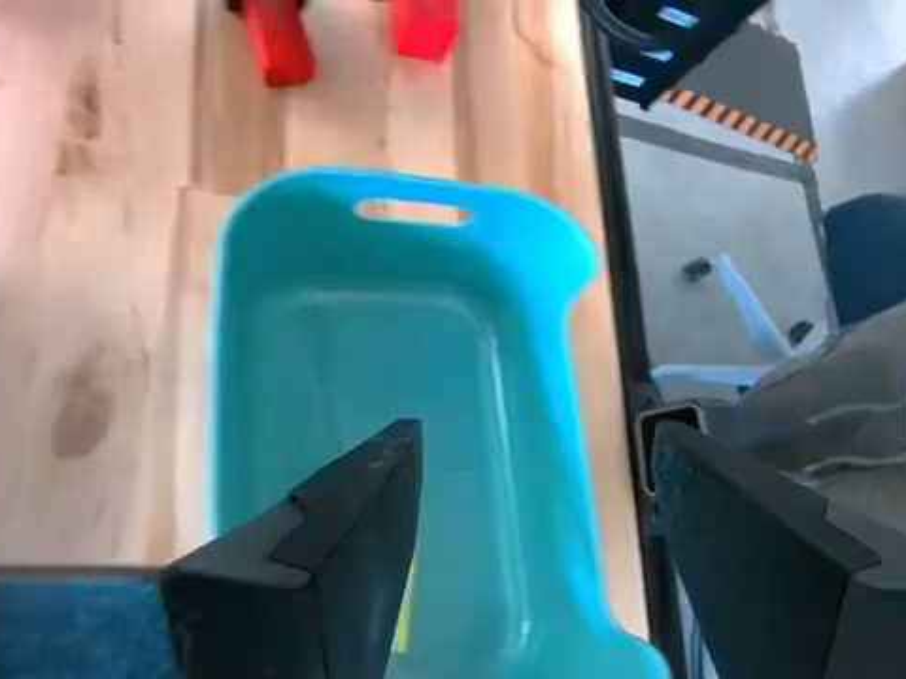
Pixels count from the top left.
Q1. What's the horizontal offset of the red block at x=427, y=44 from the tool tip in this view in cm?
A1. 4.7 centimetres to the left

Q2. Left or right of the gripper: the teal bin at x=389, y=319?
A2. Left

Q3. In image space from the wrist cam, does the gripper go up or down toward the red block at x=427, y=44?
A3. Up

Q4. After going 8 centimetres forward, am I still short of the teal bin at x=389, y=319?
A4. Yep

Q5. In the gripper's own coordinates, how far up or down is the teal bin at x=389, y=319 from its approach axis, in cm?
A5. 3.1 centimetres down

